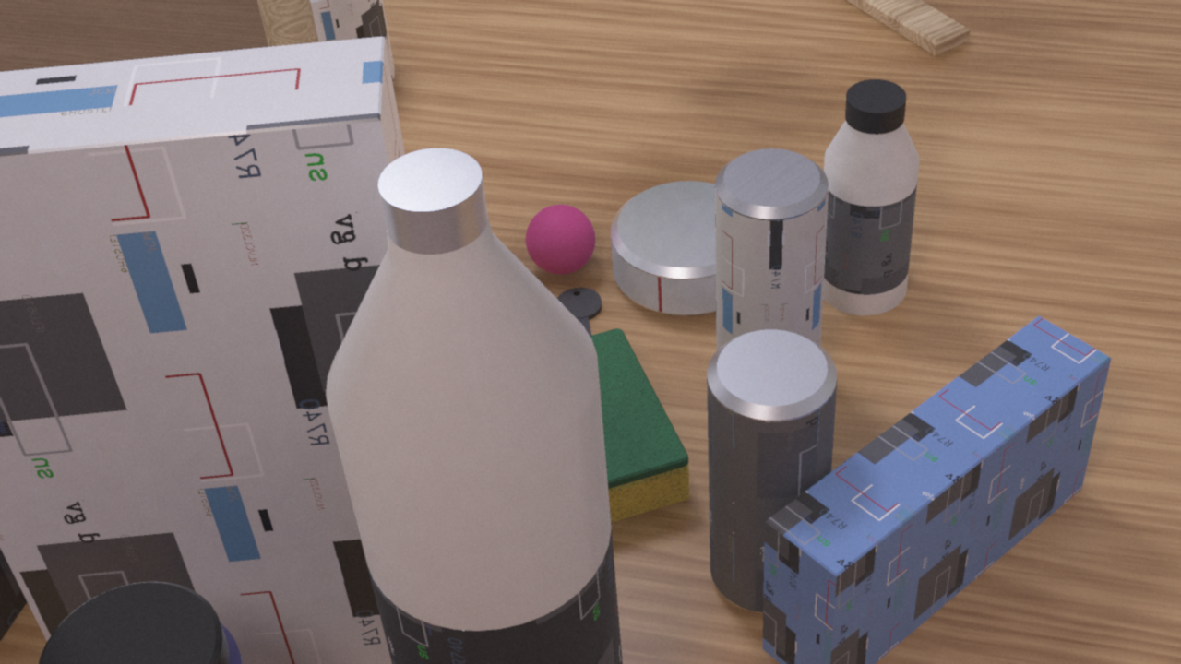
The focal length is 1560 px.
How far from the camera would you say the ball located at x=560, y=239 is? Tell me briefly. Roughly 0.867m.
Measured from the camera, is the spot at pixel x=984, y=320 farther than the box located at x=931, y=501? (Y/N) Y
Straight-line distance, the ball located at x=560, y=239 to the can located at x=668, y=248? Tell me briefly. Approximately 0.062m.
